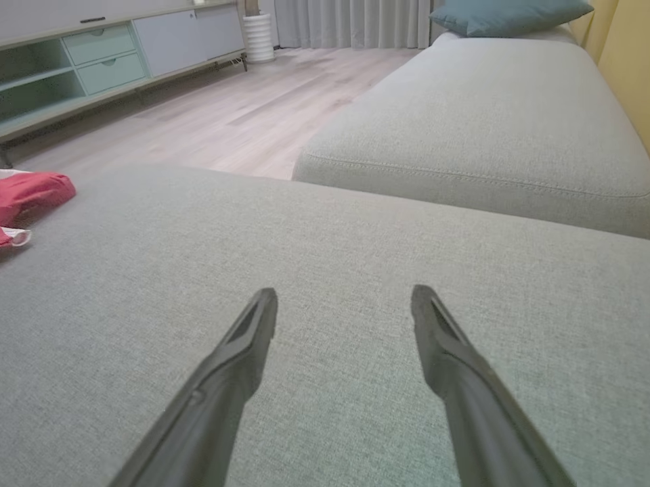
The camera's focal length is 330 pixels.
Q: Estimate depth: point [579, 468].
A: 13.0 cm
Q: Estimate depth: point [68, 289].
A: 27.8 cm
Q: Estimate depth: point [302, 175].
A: 58.4 cm
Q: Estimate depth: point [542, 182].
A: 43.0 cm
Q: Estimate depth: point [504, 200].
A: 44.8 cm
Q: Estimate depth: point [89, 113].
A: 231.1 cm
